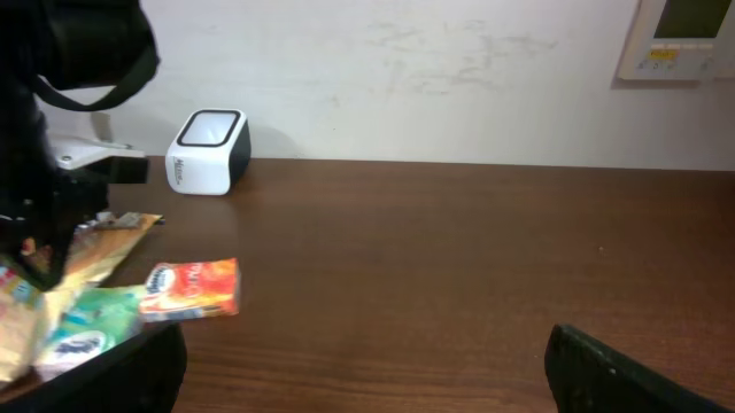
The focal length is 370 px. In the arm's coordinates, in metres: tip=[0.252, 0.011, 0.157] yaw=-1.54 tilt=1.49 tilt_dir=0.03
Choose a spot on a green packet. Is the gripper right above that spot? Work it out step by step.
Green packet: pixel (100, 321)
Where the gripper would land: below the image
Gap right in the image ≈ -0.203 m
Gap up in the image ≈ 0.135 m
Image right, in the arm's axes = (cos(yaw), sin(yaw)) = (cos(-1.54), sin(-1.54)) = (0.031, -1.000)
Image up, in the arm's axes = (-sin(yaw), cos(yaw)) = (1.000, 0.031)
Move = gap right × image right + gap up × image up = -0.203 × (0.031, -1.000) + 0.135 × (1.000, 0.031) = (0.129, 0.207) m
New position = tip + move = (0.252, 0.011) + (0.129, 0.207) = (0.381, 0.218) m
Length of the move = √(0.129² + 0.207²) = 0.244 m
Lined up (within 0.02 m)? 0.244 ≥ 0.02, so no
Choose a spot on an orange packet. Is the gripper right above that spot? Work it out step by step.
Orange packet: pixel (192, 290)
Where the gripper would land: below the image
Gap right in the image ≈ -0.147 m
Gap up in the image ≈ 0.171 m
Image right, in the arm's axes = (cos(yaw), sin(yaw)) = (cos(-1.54), sin(-1.54)) = (0.031, -1.000)
Image up, in the arm's axes = (-sin(yaw), cos(yaw)) = (1.000, 0.031)
Move = gap right × image right + gap up × image up = -0.147 × (0.031, -1.000) + 0.171 × (1.000, 0.031) = (0.166, 0.152) m
New position = tip + move = (0.252, 0.011) + (0.166, 0.152) = (0.418, 0.163) m
Length of the move = √(0.166² + 0.152²) = 0.225 m
Lined up (within 0.02 m)? 0.225 ≥ 0.02, so no
